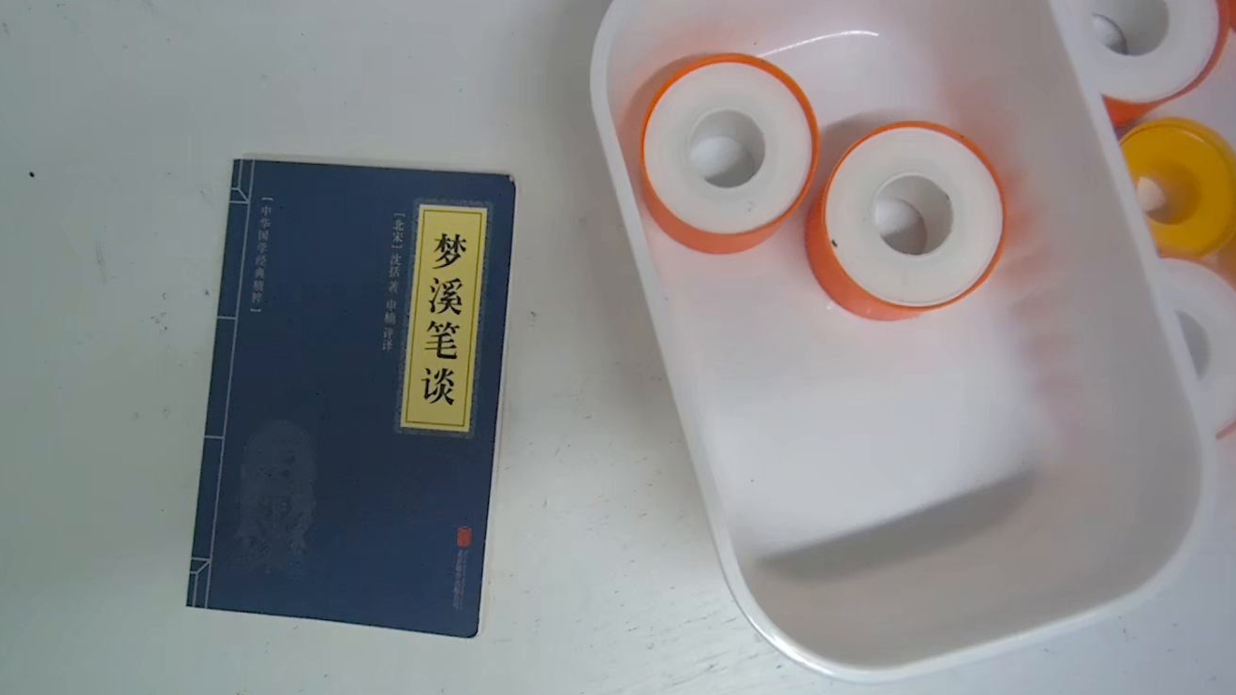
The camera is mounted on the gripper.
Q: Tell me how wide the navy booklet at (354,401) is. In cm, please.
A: 12.7
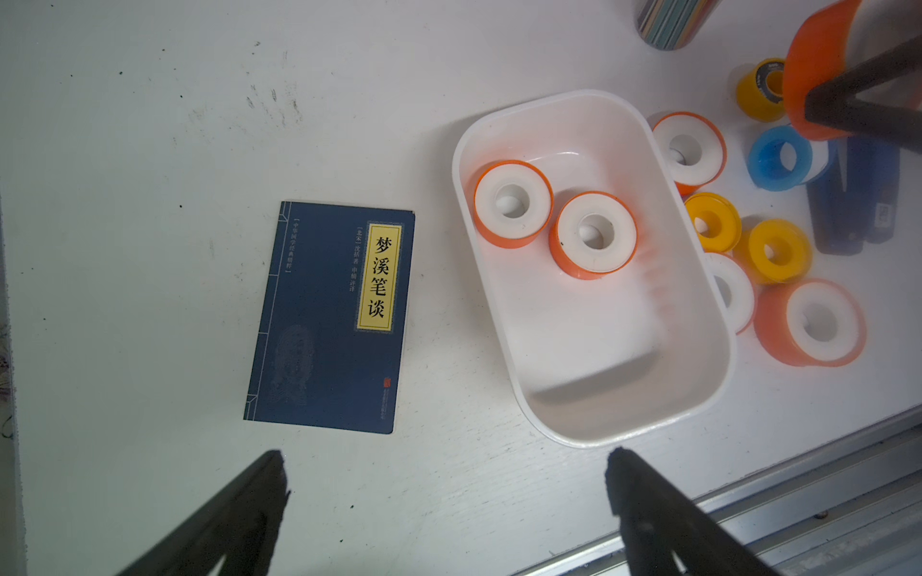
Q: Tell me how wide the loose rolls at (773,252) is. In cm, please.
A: 6.3
